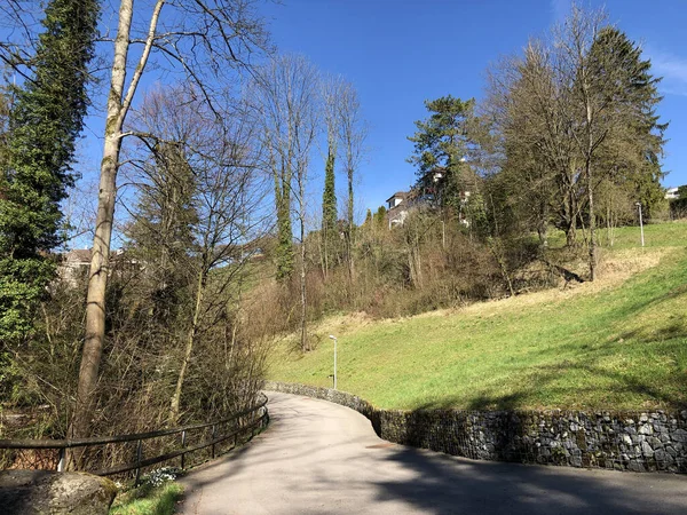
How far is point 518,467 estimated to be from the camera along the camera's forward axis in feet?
26.3

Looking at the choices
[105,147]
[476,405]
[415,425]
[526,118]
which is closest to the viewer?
[105,147]

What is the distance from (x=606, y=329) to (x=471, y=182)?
66.9 ft

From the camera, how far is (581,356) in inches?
477

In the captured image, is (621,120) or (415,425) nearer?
(415,425)

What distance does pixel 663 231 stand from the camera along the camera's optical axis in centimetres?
3512

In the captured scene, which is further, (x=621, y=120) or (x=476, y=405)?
(x=621, y=120)

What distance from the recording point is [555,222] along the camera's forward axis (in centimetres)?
3441

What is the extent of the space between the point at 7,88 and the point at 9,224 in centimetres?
462

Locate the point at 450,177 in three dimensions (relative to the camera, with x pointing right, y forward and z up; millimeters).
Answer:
(10347, 44219, 7691)

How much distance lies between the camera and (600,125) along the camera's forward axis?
26.3m

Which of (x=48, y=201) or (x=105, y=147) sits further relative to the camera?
(x=48, y=201)

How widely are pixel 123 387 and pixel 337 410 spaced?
1332cm

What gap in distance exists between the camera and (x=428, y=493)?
274 inches

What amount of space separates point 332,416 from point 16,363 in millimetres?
12253

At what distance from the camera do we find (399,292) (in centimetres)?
3734

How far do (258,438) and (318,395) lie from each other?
11.5 m

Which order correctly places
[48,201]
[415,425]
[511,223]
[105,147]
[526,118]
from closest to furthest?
1. [105,147]
2. [415,425]
3. [48,201]
4. [526,118]
5. [511,223]

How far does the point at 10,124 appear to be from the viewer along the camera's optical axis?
17.4 m

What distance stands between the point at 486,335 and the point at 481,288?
10.2m

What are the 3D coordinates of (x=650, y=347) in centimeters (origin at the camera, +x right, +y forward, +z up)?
(646, 961, -189)

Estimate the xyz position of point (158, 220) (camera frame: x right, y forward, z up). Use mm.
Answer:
(-5747, 14219, 1156)

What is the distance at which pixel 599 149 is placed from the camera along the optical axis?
28516 mm
